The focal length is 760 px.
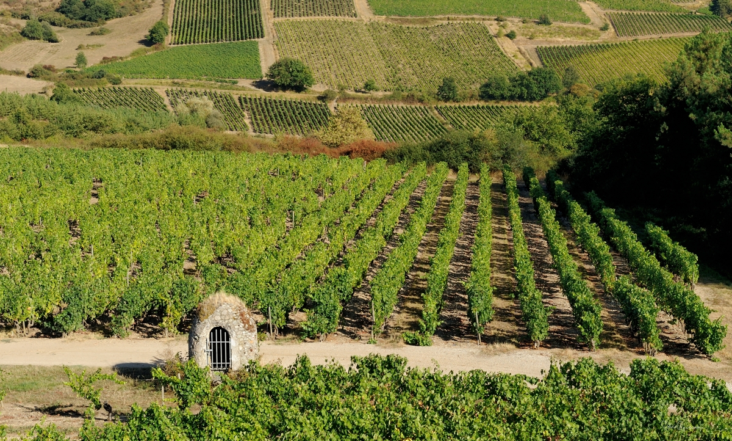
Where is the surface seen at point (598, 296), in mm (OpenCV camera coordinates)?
(8596, 2805, 28250)

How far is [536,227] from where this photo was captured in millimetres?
39875

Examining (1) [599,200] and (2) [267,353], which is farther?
(1) [599,200]

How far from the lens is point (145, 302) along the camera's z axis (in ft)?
78.2

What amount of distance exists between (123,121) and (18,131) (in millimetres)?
9132

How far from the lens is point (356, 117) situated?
65.8m

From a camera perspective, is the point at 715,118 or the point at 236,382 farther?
the point at 715,118

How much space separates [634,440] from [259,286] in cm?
1347

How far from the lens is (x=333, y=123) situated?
65625mm

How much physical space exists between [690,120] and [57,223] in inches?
1241

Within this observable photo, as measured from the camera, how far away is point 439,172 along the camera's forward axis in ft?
170

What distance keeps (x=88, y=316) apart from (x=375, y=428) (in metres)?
12.8

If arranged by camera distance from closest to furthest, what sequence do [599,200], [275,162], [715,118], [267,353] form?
1. [267,353]
2. [715,118]
3. [599,200]
4. [275,162]

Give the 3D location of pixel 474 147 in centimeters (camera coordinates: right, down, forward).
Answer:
(852, -570, 5981)

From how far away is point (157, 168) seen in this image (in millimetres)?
46219

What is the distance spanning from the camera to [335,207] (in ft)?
123

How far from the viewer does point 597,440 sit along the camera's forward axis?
15.5 metres

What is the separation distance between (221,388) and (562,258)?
16.3 m

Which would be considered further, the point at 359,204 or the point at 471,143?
the point at 471,143

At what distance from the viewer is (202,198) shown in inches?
1690

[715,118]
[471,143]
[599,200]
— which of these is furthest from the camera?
[471,143]

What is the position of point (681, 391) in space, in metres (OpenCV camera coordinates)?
(7.05, 3.81, 17.11)

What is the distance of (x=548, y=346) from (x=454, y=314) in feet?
12.3
